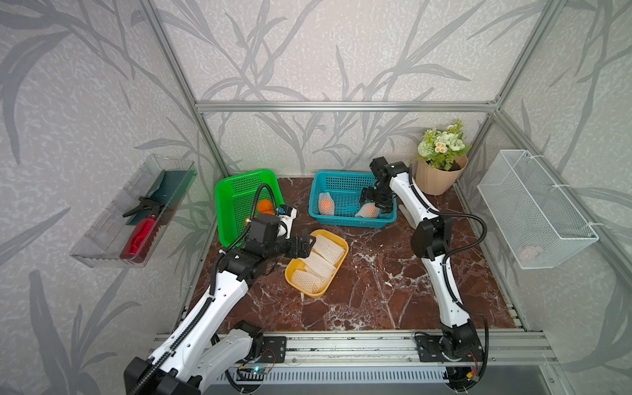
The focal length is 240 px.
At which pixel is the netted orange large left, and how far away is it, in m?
(326, 206), 1.027 m
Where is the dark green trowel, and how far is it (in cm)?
(176, 184), 70.4 cm
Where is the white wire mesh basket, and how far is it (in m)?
(548, 231), 0.617 m
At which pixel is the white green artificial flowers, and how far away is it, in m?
(443, 149), 0.886 m
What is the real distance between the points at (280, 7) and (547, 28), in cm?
81.9
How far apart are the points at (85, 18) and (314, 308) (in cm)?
98.1
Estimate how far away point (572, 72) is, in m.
0.687
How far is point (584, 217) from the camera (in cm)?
62.3
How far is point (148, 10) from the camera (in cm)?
70.9
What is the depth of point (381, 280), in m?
0.893
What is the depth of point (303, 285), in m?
0.835
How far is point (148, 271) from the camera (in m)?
0.752
